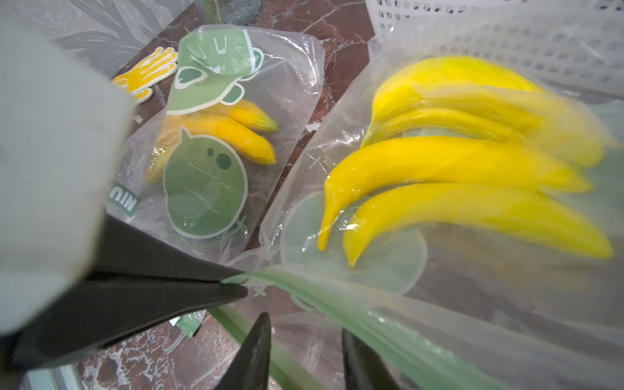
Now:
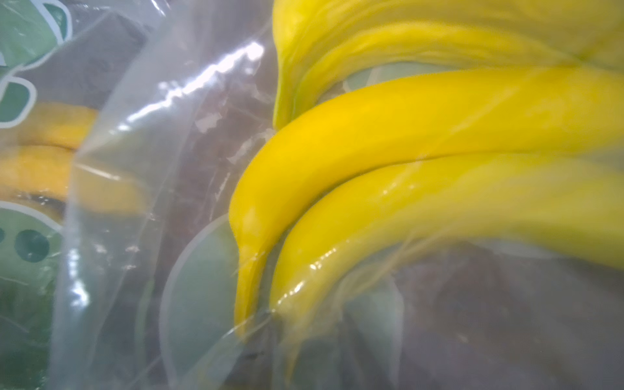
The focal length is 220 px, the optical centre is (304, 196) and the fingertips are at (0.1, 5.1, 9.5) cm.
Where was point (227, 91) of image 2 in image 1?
[329, 112]
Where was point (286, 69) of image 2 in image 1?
[375, 120]
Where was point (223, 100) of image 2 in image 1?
[324, 116]
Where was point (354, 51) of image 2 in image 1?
[414, 118]
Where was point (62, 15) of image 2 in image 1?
[259, 57]
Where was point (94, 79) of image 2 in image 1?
[266, 91]
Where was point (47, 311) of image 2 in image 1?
[223, 194]
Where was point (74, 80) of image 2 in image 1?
[260, 90]
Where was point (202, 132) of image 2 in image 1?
[308, 131]
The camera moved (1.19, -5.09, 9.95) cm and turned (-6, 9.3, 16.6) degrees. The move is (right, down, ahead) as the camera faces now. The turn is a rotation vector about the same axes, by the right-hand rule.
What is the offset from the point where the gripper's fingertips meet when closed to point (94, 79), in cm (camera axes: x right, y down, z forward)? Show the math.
Match in image 1: (266, 91)
Lens distortion: small
With the camera's turn undone = (266, 91) rotated by (6, -9.3, -16.6) degrees = (189, 77)
Parallax in x = 189 − 94 = 95 px
Pixels from centre = 189 − 304 = -115 px
Depth = (focal length × move right − pixels from centre × move ahead) ÷ parallax = (220 × 1.19 − (-115) × 9.95) ÷ 95 = (261.8 − (-1144.25)) ÷ 95 = 1406.05 ÷ 95 = 14.8 cm
Right of the camera ≈ -14.2 cm
Down from the camera ≈ -7.5 cm
From the fingertips = (right, down, depth) − fingertips = (-14.2, -7.5, 14.8) − (0.1, 5.1, 9.5) = (-14.3, -12.6, 5.3) cm
Between the fingers? no
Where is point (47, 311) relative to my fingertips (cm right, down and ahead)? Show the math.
Match in image 1: (223, 194)
Lens distortion: small
With the camera's turn undone = (223, 194) rotated by (6, -9.3, -16.6) degrees = (180, 201)
Parallax in x = 180 − 47 = 133 px
Pixels from centre = 180 − 304 = -124 px
Depth = (focal length × move right − pixels from centre × move ahead) ÷ parallax = (220 × 1.19 − (-124) × 9.95) ÷ 133 = (261.8 − (-1233.8)) ÷ 133 = 1495.6 ÷ 133 = 11.2 cm
Right of the camera ≈ -13.2 cm
Down from the camera ≈ 5.5 cm
From the fingertips = (right, down, depth) − fingertips = (-13.2, 5.5, 11.2) − (0.1, 5.1, 9.5) = (-13.3, 0.4, 1.7) cm
Between the fingers? no
